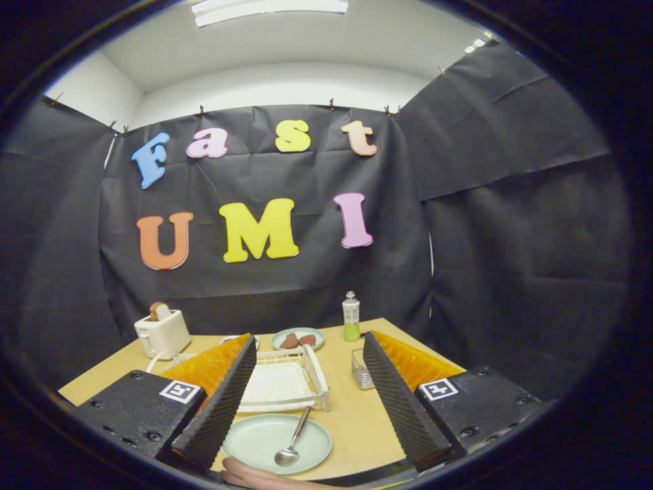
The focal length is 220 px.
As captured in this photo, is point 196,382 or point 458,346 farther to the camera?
point 458,346

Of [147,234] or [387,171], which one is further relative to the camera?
[387,171]

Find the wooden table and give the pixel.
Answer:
(355, 416)

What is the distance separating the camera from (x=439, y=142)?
0.83 m

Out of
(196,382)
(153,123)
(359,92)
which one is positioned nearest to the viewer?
(196,382)

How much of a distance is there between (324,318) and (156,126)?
151.4 cm

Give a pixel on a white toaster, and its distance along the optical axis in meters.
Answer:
(162,333), 0.493 meters

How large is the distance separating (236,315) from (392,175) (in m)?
1.09

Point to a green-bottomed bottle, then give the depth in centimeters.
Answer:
(351, 318), 68.7 centimeters

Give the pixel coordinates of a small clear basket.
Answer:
(360, 371)

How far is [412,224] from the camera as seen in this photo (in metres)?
1.05

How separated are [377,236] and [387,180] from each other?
1.138 feet

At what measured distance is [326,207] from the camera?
985 millimetres

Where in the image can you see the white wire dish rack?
(284,381)

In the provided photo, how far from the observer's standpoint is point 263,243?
2.974ft

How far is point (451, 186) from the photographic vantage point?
0.84 metres

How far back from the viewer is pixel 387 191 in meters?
1.07

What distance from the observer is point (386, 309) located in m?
1.01

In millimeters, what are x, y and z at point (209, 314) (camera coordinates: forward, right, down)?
(824, -511, 353)

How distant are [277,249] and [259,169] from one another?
16.87 inches

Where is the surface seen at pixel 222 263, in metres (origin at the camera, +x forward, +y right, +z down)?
(0.856, -0.442, 0.087)

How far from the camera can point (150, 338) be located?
0.46 m

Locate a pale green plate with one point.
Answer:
(271, 443)
